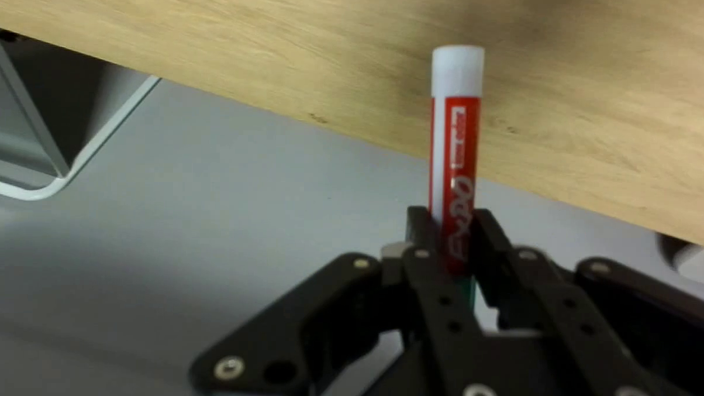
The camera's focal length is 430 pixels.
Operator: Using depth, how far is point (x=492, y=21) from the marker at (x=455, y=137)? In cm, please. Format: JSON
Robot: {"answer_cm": 31.5}
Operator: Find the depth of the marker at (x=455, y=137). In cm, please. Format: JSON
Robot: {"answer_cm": 15.1}
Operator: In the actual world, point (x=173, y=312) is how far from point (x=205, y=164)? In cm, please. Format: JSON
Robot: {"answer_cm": 27.1}
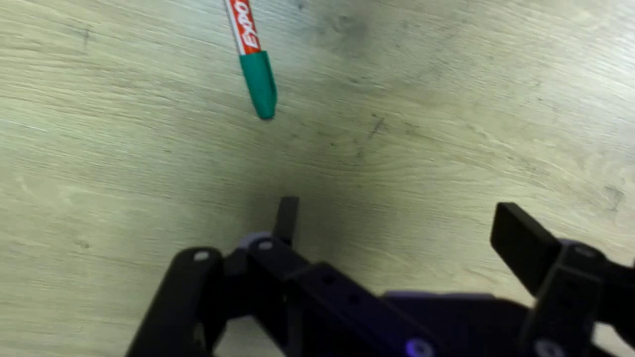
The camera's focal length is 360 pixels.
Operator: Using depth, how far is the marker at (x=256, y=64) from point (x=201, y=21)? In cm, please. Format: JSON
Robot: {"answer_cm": 5.2}
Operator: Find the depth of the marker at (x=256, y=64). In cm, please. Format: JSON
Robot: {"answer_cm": 28.2}
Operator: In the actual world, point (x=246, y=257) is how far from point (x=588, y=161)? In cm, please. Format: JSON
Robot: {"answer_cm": 40.6}
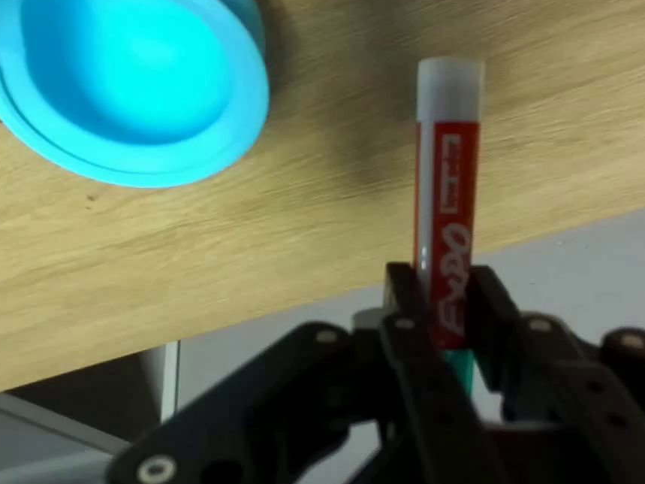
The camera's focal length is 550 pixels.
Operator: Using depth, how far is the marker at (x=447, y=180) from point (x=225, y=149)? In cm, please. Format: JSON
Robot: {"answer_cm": 10.7}
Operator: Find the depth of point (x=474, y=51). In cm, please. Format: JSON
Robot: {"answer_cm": 28.1}
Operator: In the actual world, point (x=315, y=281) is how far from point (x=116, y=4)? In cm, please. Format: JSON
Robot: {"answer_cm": 25.0}
